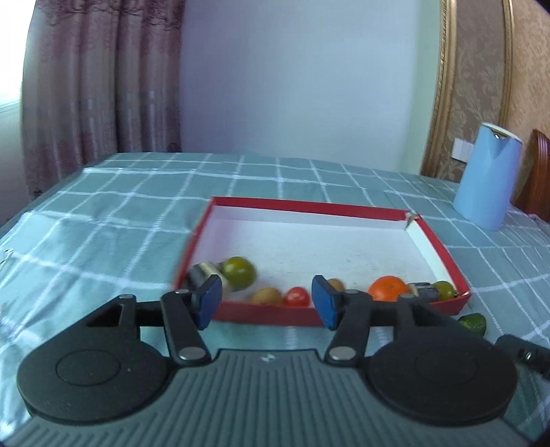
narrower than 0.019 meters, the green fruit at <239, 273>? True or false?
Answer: false
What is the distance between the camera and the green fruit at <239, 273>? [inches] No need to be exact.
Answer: 9 inches
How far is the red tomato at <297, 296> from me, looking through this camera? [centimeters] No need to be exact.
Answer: 22 centimeters
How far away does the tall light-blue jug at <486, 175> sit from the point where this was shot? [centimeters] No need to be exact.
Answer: 41 centimeters
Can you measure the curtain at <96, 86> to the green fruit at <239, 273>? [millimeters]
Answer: 857 millimeters
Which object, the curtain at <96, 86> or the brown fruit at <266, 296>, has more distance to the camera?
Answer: the curtain
